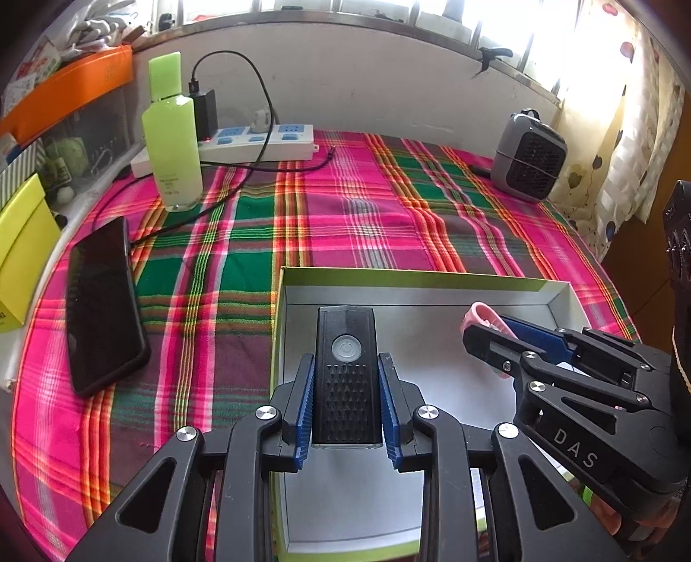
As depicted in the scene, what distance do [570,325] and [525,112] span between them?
336 millimetres

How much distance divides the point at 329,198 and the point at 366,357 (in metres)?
0.179

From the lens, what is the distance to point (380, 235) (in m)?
0.222

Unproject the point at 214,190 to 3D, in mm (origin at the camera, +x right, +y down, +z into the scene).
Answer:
(-138, -108, 241)

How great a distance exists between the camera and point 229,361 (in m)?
0.141

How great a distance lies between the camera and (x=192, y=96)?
0.216 m

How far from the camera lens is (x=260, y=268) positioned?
0.602 feet

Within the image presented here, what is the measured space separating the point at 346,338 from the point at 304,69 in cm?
47.1

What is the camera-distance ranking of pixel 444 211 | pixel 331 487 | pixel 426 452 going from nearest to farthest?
1. pixel 426 452
2. pixel 331 487
3. pixel 444 211

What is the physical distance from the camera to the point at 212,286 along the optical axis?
169 millimetres

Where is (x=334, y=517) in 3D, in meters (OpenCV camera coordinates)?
(-0.006, 0.110, 0.097)

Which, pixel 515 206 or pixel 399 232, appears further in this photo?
pixel 515 206

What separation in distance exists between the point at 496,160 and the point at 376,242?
26.7 centimetres

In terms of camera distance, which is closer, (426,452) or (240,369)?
(426,452)

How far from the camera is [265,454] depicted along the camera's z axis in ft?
0.212

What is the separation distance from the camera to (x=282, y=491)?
0.101 meters

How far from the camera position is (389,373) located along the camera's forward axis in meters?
0.101

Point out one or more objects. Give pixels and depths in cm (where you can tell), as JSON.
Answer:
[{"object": "plaid cloth", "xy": [346, 216], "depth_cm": 23.1}, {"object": "black phone", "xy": [104, 303]}]
